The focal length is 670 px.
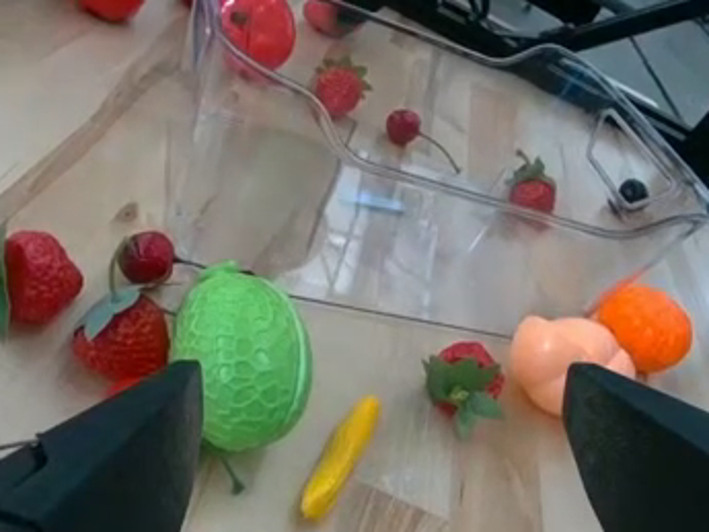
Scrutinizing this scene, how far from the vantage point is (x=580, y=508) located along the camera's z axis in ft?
0.818

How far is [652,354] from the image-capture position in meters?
0.305

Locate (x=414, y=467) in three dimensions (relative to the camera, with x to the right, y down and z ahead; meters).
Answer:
(0.020, 0.070, 0.230)

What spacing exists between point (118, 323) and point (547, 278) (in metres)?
0.188

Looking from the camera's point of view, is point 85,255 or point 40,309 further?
point 85,255

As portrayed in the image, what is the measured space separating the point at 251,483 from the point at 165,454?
12.5cm

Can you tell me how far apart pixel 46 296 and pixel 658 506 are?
0.189 meters

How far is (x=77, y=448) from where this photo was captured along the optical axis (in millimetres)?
71

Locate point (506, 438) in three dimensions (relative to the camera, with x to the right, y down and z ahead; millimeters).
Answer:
(58, 66, 256)

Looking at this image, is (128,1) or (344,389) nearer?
(344,389)

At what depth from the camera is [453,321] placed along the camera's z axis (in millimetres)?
295

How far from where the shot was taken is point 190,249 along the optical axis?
25.8 centimetres

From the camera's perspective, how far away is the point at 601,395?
0.316 feet

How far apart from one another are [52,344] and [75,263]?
0.030 meters

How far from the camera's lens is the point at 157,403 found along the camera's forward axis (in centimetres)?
8.5

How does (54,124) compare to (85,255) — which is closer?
(85,255)

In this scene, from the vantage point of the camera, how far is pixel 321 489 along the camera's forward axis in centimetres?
20.3

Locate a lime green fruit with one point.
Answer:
[241,354]
